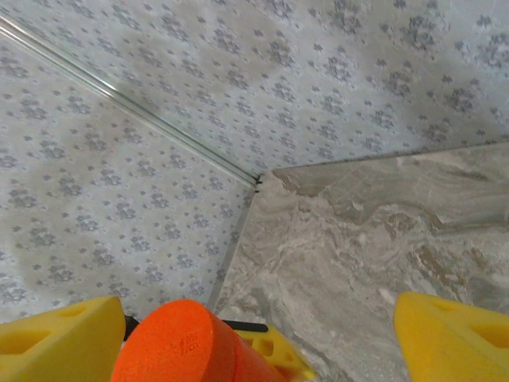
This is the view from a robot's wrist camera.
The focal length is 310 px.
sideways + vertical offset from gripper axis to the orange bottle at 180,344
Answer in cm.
3.0 cm to the left, 3.5 cm down
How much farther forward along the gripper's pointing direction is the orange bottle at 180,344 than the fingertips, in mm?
About 15 mm
